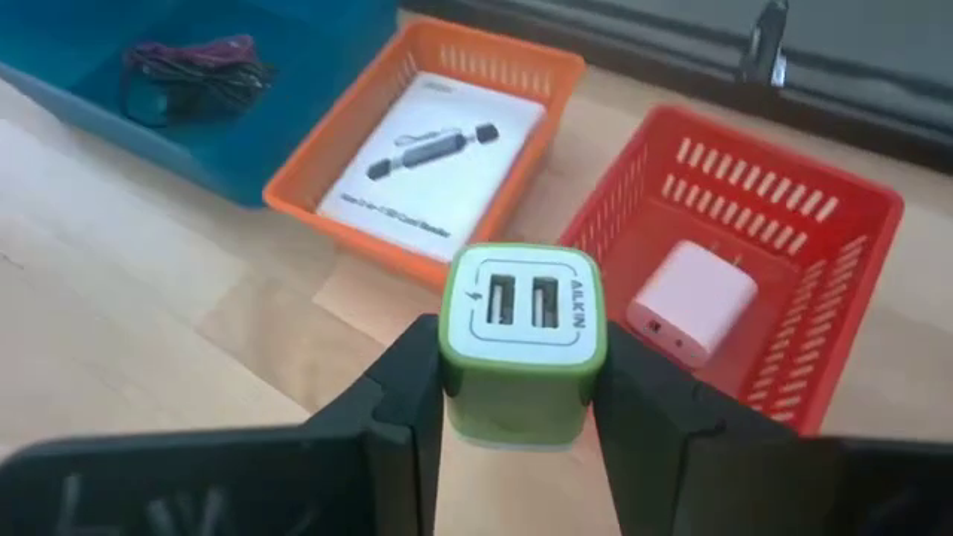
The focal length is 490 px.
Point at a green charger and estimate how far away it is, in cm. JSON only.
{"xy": [523, 343], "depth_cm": 8.9}
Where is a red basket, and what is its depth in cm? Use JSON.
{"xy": [804, 255], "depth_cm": 24.8}
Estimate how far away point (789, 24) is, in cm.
33.1
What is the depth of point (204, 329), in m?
0.27
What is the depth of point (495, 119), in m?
0.28
